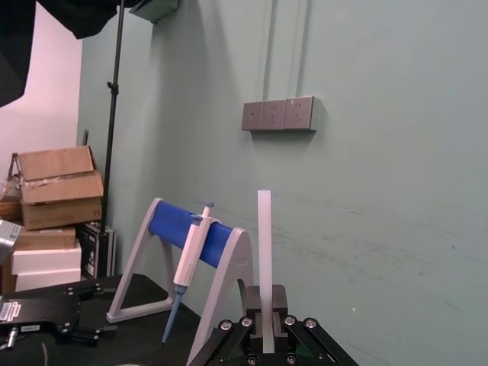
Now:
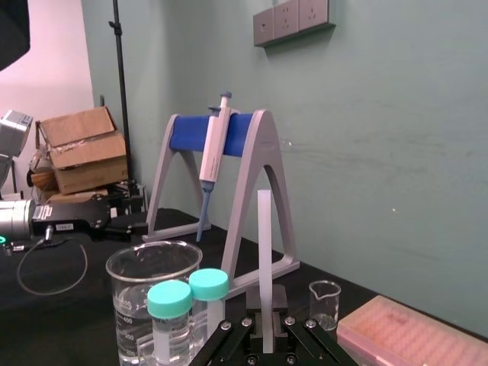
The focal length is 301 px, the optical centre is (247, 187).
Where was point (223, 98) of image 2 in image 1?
[206, 208]
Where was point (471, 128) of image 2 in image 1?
[424, 251]
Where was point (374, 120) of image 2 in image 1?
[342, 222]
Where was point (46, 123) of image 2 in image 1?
[24, 157]
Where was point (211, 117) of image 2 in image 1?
[192, 225]
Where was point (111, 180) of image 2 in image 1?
[81, 219]
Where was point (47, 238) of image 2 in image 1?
[10, 344]
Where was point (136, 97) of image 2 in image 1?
[121, 142]
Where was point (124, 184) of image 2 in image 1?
[94, 226]
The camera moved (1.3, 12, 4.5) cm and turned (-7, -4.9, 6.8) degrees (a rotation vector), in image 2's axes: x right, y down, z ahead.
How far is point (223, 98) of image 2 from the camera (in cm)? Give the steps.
In image 1: (206, 208)
Lens distortion: small
Corrected for the turn = (206, 208) rotated by (7, 4.9, -6.8) degrees = (233, 174)
Shift in y = 174 - 98 = 76 px
Pixels from centre = 174 - 187 = -13 px
Depth = (focal length × move down - pixels from centre × move ahead) / shift = (301 × 12 - (-13) × 4.5) / 76 = (3612 - (-58.5)) / 76 = 3670.5 / 76 = 48.3 cm
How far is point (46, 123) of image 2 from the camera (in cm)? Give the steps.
In image 1: (24, 157)
Lens distortion: small
Corrected for the turn = (24, 157) rotated by (7, 4.9, -6.8) degrees = (55, 146)
Shift in y = 146 - 123 = 23 px
Pixels from centre = 146 - 187 = -41 px
Depth = (focal length × move down - pixels from centre × move ahead) / shift = (301 × 12 - (-41) × 4.5) / 23 = (3612 - (-184.5)) / 23 = 3796.5 / 23 = 165.1 cm
